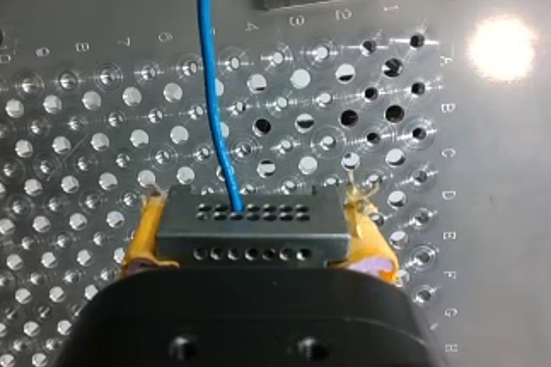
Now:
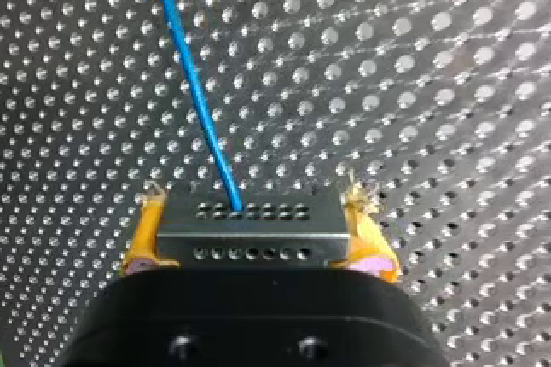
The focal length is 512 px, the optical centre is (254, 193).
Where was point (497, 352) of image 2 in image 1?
out of view
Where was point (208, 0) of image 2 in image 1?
out of view
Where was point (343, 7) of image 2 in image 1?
out of view
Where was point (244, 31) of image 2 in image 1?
out of view
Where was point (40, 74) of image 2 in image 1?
out of view
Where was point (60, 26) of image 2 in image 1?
out of view
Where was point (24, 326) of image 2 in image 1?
out of view
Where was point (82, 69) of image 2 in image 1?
out of view
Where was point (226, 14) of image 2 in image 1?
out of view
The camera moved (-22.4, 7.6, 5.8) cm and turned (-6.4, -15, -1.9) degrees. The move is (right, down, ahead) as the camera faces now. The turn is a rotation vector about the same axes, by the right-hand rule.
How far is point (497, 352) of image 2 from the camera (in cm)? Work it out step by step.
Match in image 1: out of view, so can't triangulate
Depth: about 32.4 cm
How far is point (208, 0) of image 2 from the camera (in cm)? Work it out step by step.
Match in image 1: out of view, so can't triangulate
Depth: about 31.4 cm
